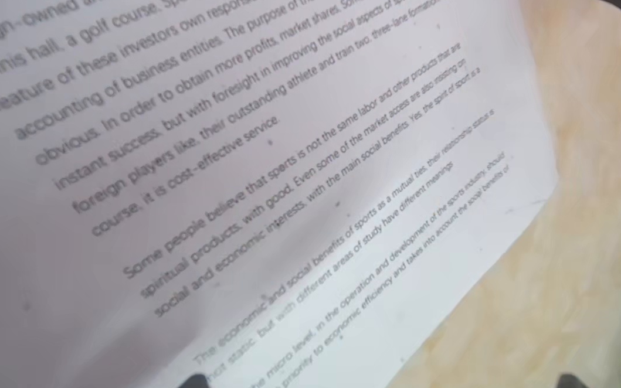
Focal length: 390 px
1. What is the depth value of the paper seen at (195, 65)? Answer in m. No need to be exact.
approximately 0.11m
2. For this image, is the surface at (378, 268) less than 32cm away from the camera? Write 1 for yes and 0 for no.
1
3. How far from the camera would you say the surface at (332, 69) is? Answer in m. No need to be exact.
approximately 0.13m
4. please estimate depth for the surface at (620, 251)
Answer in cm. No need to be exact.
approximately 22cm
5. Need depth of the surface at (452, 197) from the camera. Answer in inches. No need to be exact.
approximately 6in
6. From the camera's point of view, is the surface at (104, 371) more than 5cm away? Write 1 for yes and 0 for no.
1
